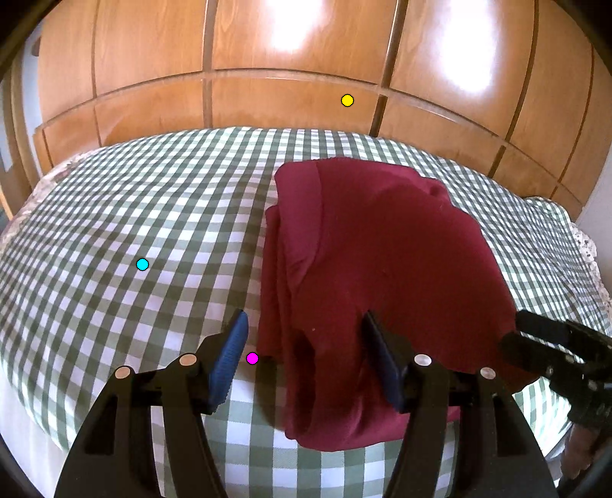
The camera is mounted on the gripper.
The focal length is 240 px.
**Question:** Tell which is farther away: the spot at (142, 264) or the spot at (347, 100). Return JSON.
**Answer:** {"answer": "spot at (347, 100)"}

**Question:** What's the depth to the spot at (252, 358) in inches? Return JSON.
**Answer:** {"answer_in": 6.2}

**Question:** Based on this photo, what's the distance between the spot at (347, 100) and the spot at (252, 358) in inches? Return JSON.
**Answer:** {"answer_in": 19.3}

